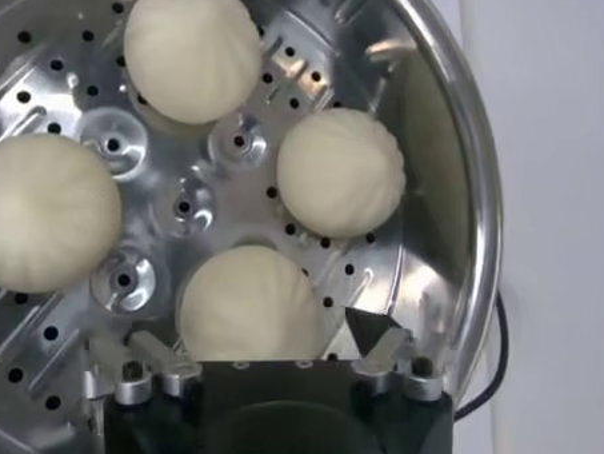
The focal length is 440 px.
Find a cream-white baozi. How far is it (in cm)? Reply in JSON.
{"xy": [192, 51], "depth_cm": 21.9}
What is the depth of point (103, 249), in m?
0.21
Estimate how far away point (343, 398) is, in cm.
14.5
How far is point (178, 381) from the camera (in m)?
0.15
